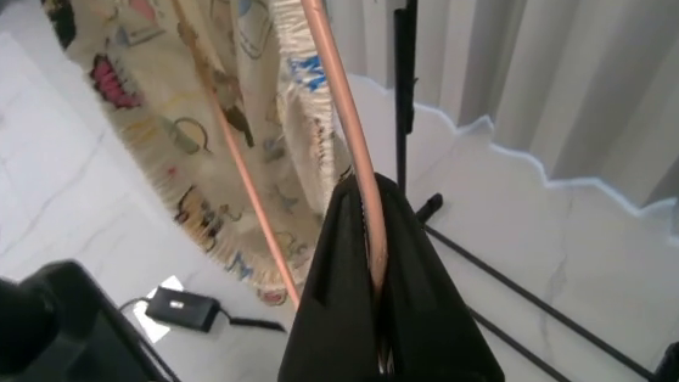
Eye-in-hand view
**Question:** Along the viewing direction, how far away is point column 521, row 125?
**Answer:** 4.3 feet

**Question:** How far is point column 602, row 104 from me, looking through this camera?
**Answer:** 3.5 feet

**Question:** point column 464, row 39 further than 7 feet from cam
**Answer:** No

